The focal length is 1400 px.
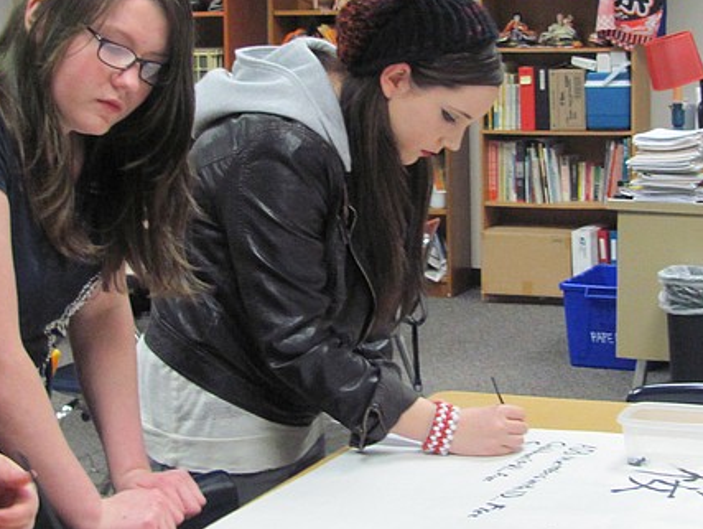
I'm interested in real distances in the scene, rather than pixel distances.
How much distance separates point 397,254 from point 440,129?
0.67 feet

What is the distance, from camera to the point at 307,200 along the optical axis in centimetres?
201

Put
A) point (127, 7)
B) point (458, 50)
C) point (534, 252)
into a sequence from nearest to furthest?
point (127, 7) < point (458, 50) < point (534, 252)

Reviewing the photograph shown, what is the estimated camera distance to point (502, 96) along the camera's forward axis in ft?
22.3

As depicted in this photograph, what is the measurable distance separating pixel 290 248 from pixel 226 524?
415mm

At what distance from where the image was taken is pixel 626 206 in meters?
5.05

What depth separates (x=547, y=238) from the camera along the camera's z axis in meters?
6.78

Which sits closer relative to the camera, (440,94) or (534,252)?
(440,94)

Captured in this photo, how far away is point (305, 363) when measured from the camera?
1.98m

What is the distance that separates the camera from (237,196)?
2012 millimetres

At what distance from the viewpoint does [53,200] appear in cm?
182

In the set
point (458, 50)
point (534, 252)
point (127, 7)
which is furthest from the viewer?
point (534, 252)

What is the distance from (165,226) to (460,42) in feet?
1.74

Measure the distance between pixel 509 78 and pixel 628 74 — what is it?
2.01 feet

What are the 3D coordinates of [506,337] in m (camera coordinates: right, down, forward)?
(0.68, 0.32, 6.19)

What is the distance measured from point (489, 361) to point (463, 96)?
3719 mm

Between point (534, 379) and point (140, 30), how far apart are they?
3809mm

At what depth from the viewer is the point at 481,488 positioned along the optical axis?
1911mm

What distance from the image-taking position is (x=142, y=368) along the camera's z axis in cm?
218

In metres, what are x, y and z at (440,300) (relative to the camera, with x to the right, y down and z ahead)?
(0.45, 0.18, 7.07)

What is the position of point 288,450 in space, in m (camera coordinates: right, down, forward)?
(-0.09, 0.28, 2.12)

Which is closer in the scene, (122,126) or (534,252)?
(122,126)

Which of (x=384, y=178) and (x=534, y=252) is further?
(x=534, y=252)
